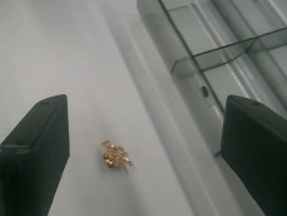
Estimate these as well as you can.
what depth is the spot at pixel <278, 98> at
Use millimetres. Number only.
196
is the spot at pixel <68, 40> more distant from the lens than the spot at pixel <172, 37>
Yes
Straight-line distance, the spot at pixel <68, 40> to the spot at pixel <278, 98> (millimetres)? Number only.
153
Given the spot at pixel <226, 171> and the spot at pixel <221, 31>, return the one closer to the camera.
spot at pixel <226, 171>
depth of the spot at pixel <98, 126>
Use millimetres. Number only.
171
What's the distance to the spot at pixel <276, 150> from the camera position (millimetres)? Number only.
76
